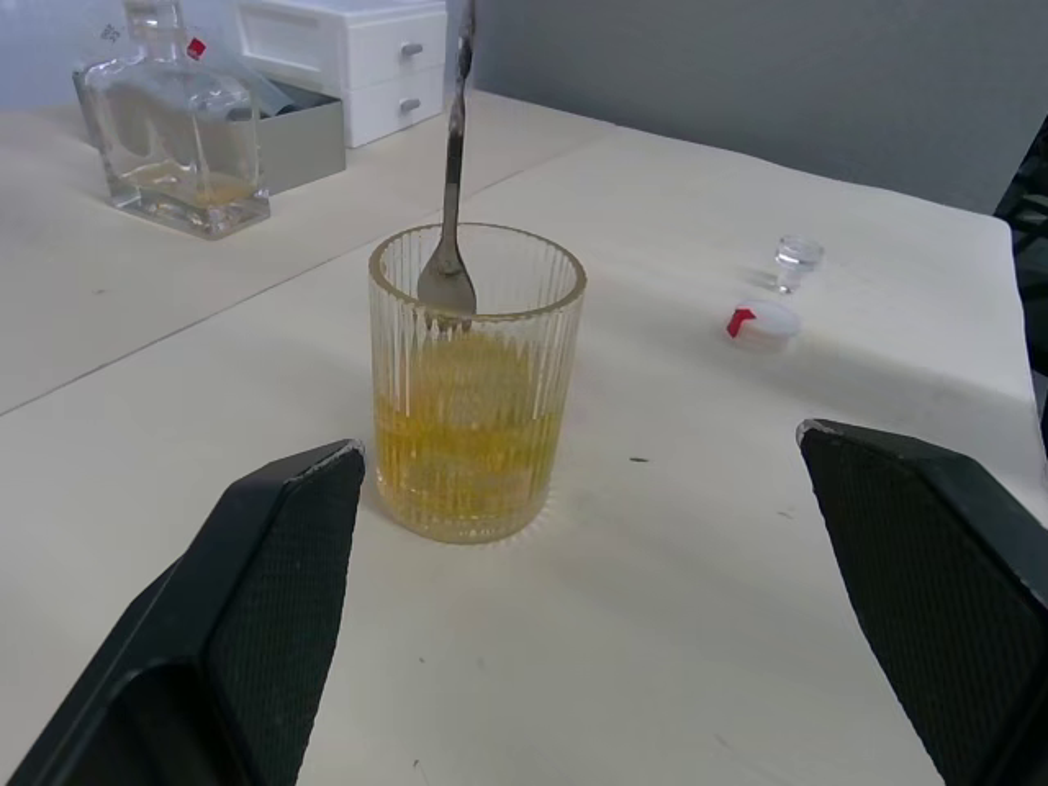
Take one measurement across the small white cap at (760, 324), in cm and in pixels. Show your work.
True size ≈ 3.9 cm
Endpoints: (730, 320), (799, 331)
Size in the image = √((799 − 730)² + (331 − 320)²) = 70 px
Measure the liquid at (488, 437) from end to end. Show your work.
True size ≈ 6.4 cm
Endpoints: (379, 437), (557, 437)
Size in the image = 557 − 379 = 178 px
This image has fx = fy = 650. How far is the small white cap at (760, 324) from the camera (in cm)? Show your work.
Depth = focal length × true size ÷ size in the image = 650 × 3.9 ÷ 70 = 36.2 cm
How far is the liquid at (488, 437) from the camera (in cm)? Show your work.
Depth = focal length × true size ÷ size in the image = 650 × 6.4 ÷ 178 = 23.4 cm
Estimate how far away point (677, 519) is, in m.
0.256
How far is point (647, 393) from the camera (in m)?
0.320
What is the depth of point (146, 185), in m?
0.408
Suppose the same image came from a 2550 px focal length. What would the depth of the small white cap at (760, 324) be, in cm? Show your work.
Depth = focal length × true size ÷ size in the image = 2550 × 3.9 ÷ 70 = 142.1 cm
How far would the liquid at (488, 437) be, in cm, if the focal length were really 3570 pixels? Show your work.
Depth = focal length × true size ÷ size in the image = 3570 × 6.4 ÷ 178 = 128.4 cm
